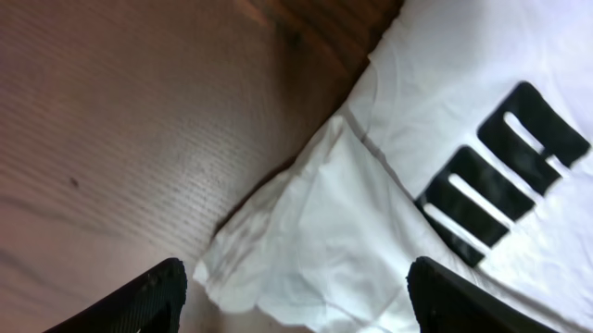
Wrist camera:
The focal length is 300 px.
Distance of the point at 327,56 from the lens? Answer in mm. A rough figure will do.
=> approximately 197 mm
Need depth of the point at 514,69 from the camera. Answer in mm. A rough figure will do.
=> approximately 208 mm
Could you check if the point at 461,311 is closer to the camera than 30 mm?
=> no
